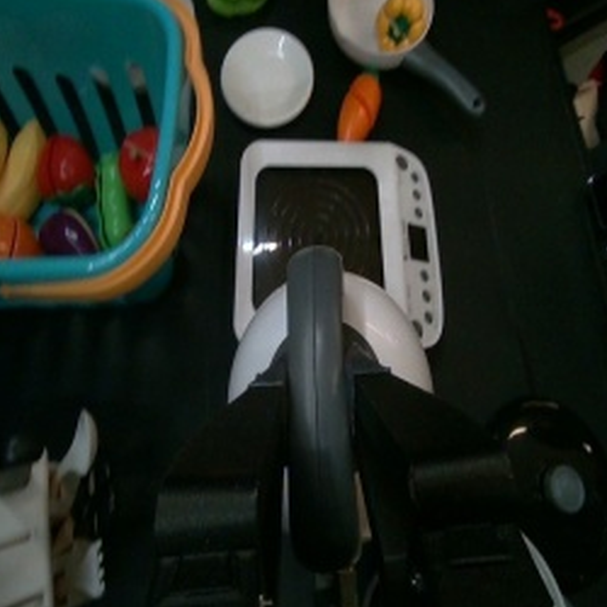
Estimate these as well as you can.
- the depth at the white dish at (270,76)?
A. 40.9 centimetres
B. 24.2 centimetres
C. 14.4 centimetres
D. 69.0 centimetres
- A.
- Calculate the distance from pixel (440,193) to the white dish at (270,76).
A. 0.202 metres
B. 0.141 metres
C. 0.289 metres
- A.
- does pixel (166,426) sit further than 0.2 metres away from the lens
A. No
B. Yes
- B.
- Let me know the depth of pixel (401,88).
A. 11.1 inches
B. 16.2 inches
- B.
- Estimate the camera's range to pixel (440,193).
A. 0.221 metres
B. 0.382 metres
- B.
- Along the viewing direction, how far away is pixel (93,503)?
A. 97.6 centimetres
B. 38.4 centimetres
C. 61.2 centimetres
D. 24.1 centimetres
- D.
